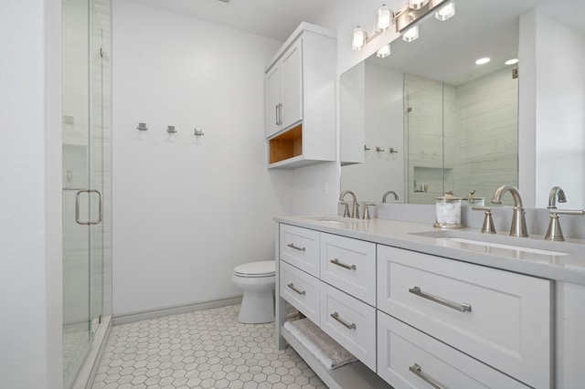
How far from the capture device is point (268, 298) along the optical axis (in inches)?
88.9

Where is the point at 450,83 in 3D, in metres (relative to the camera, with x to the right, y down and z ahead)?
(0.78, -0.55, 1.38)

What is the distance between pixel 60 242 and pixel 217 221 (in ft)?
4.90

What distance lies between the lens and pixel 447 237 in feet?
3.92

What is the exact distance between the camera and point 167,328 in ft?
6.98

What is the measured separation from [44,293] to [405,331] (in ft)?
3.88

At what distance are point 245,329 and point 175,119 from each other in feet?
5.93

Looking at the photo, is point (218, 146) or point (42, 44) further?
point (218, 146)

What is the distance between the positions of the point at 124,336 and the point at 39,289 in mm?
1349

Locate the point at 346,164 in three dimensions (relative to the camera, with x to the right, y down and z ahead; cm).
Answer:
(41, -22, 210)

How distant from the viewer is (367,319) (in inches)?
41.6

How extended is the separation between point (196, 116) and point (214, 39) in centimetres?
74

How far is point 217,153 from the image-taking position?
2559 mm

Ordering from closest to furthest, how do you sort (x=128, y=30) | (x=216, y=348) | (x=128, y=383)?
(x=128, y=383) → (x=216, y=348) → (x=128, y=30)

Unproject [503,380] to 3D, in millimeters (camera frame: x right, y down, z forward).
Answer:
(485, 428, 644)

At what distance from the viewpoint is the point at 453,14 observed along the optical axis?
1363mm

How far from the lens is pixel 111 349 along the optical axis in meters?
1.84

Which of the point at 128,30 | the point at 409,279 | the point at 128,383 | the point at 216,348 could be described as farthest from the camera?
the point at 128,30

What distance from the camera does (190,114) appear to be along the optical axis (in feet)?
8.05

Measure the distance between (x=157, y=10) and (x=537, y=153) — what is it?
2.79 metres

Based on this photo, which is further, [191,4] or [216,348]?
[191,4]

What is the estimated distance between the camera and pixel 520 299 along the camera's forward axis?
613 mm

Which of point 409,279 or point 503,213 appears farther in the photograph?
point 503,213
